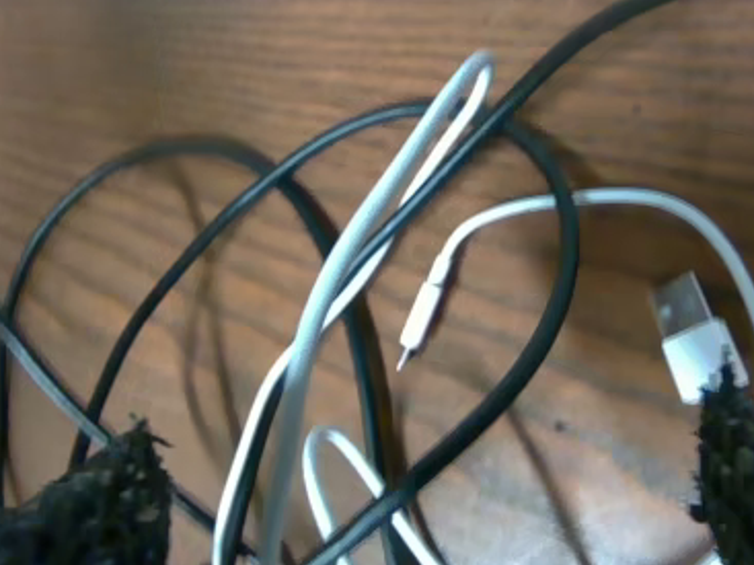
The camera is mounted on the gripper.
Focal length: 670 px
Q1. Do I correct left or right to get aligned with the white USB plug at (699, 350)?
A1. Right

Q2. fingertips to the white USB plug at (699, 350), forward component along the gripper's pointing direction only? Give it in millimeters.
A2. 48 millimeters

